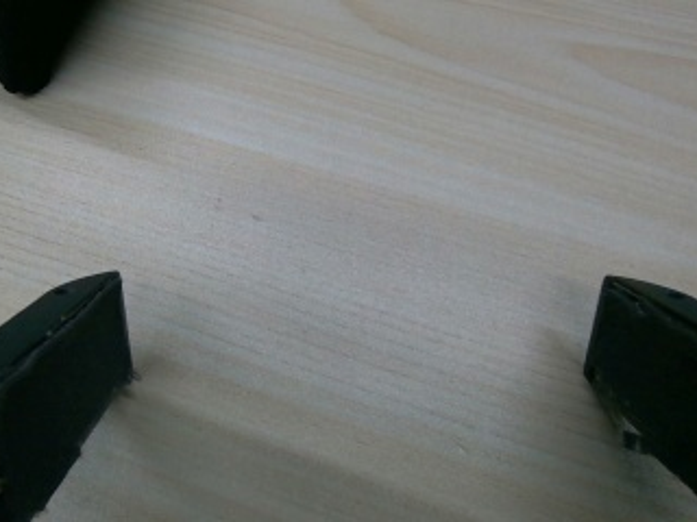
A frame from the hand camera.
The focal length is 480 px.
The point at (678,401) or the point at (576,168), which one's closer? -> the point at (678,401)
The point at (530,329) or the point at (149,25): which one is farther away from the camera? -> the point at (149,25)
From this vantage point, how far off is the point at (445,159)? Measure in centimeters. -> roughly 12.6 centimeters
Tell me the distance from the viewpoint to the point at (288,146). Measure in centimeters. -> roughly 12.4 centimeters
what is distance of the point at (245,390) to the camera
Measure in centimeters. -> roughly 9.7 centimeters
